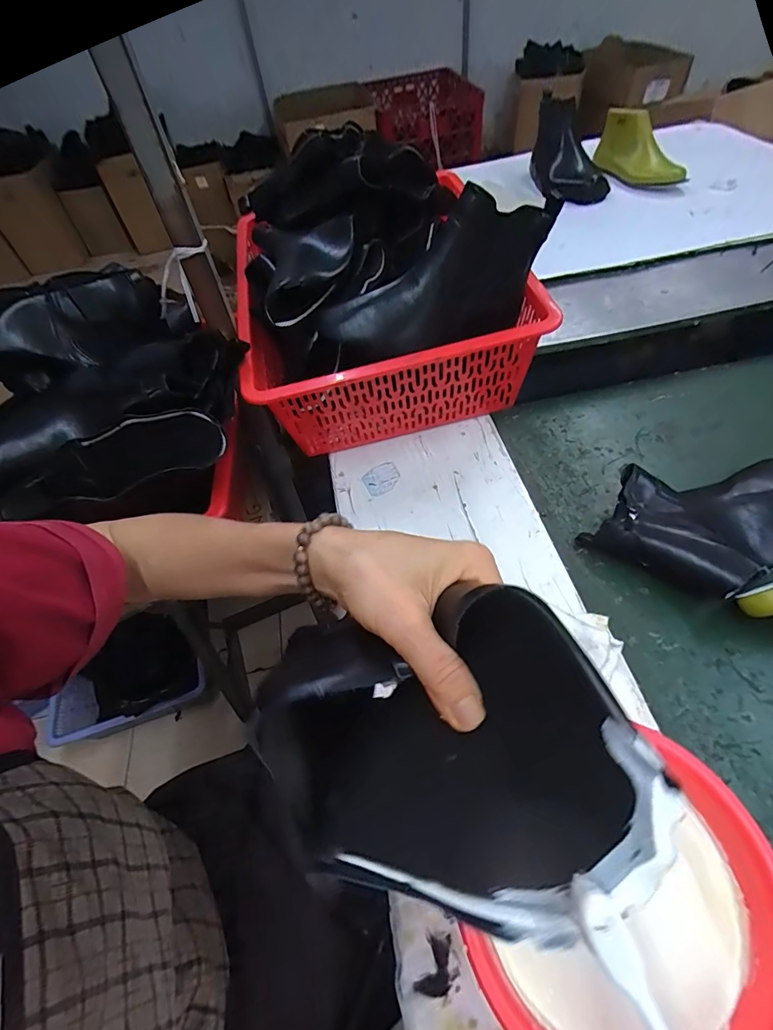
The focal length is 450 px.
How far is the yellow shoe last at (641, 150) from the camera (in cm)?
97.9
